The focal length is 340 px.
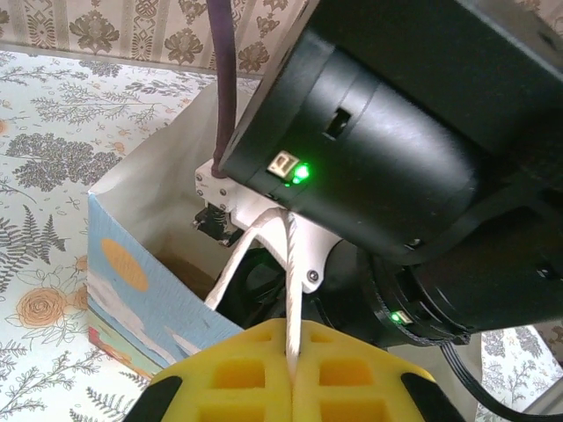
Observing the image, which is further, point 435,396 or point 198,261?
point 198,261

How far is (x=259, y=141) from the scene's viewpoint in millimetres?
79

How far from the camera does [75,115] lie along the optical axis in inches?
18.48

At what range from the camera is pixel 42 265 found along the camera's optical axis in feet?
1.168

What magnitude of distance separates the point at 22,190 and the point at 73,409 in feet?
0.800

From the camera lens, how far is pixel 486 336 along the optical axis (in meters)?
0.576

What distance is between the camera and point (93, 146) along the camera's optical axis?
1.496 feet

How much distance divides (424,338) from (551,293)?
0.056 metres

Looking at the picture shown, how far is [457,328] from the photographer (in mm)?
127

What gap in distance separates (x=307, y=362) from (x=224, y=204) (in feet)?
0.343

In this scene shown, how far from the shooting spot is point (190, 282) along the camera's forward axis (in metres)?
0.387

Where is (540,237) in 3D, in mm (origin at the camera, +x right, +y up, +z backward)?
(68, -7, -90)

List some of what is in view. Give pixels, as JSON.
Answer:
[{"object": "printed paper bag", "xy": [132, 290]}]

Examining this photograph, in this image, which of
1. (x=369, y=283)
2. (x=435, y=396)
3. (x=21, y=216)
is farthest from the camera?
(x=21, y=216)

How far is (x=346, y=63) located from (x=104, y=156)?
1.525 feet

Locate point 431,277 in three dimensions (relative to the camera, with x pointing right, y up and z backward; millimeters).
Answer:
(51, -23, -118)

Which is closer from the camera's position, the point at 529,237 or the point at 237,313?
the point at 529,237

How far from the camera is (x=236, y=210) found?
163mm
